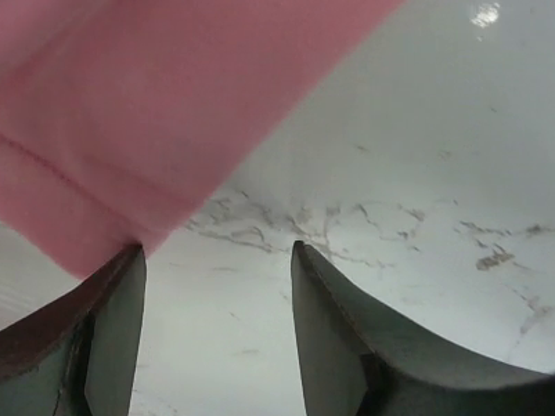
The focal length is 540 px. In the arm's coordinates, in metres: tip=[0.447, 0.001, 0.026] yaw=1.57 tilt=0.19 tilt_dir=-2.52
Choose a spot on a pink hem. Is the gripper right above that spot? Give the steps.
Pink hem: at (118, 21)
Going straight down, the gripper lands at: (221, 223)
Offset right in the picture ≈ -0.021 m
Offset up in the picture ≈ 0.064 m
Picture right, in the arm's axes = (cos(yaw), sin(yaw)) = (cos(1.57), sin(1.57)) = (0.001, 1.000)
Picture up, in the arm's axes = (-sin(yaw), cos(yaw)) = (-1.000, 0.001)
Move = offset right * picture right + offset up * picture up = -0.021 * (0.001, 1.000) + 0.064 * (-1.000, 0.001) = (-0.064, -0.021) m
Goal = tip + move = (0.447, 0.001) + (-0.064, -0.021) = (0.383, -0.020) m
Distance to move = sqrt((-0.064)^2 + (-0.021)^2) = 0.067 m
Lined up (within 0.02 m)? 0.067 >= 0.02, so no
